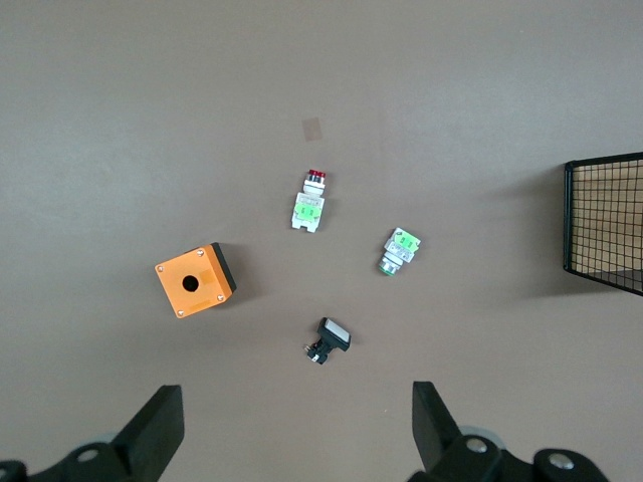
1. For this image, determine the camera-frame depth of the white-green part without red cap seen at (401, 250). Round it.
53 cm
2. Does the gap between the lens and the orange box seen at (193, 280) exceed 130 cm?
Nope
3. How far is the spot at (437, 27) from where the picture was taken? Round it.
52 cm
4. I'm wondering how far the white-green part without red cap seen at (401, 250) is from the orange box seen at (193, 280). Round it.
28 cm
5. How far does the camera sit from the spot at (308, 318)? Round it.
58 cm
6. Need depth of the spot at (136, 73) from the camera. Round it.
53 cm
